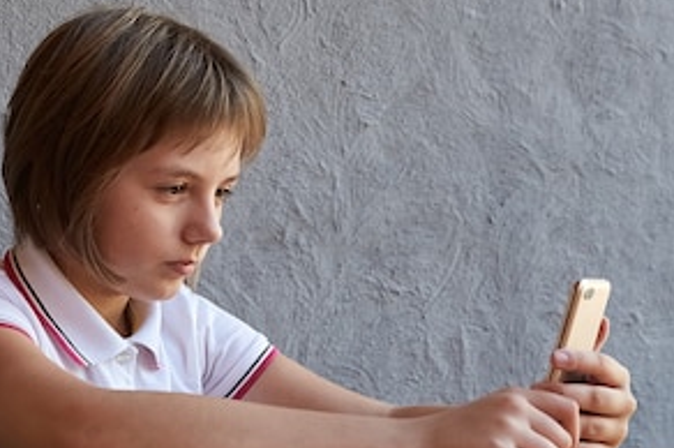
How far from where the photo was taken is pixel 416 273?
7.34 ft

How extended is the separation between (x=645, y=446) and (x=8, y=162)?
1.15 meters

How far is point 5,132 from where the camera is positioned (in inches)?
67.7

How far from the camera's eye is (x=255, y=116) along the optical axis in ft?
5.36

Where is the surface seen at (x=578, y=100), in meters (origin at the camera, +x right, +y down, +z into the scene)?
(0.35, -0.18, 2.37)

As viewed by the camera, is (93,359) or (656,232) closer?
(93,359)

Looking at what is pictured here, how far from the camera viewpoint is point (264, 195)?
7.00 ft

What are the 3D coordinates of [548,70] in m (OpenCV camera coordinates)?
(0.31, -0.22, 2.35)

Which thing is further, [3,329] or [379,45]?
[379,45]

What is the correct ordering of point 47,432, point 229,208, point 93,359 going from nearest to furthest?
point 47,432 → point 93,359 → point 229,208

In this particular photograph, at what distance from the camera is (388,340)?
7.26ft

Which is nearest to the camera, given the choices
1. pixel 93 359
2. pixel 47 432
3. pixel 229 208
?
pixel 47 432

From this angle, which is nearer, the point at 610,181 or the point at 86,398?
the point at 86,398

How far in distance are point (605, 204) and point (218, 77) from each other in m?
0.93

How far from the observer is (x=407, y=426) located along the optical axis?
124cm

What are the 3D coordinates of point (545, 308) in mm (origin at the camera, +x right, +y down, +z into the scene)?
(300, 121, 2331)

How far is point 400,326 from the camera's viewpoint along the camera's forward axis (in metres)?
2.22

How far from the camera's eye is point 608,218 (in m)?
2.39

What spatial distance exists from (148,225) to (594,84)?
102 cm

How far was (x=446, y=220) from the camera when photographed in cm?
226

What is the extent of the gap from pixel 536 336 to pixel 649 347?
8.4 inches

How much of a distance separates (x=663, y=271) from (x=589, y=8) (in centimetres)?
41

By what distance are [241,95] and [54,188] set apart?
209 millimetres
